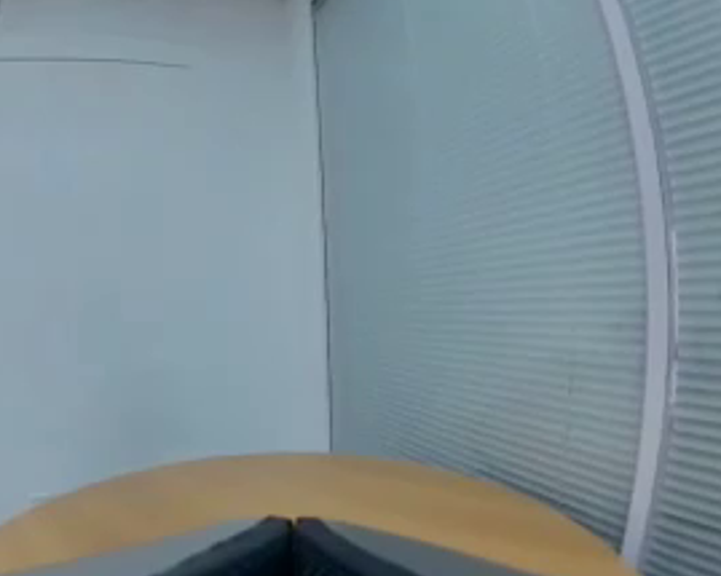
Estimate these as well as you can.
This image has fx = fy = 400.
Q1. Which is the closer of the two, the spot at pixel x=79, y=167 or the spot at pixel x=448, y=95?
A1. The spot at pixel x=448, y=95

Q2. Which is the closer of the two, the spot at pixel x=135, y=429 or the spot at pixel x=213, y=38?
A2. The spot at pixel x=135, y=429

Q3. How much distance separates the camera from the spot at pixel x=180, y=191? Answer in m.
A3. 1.48 m

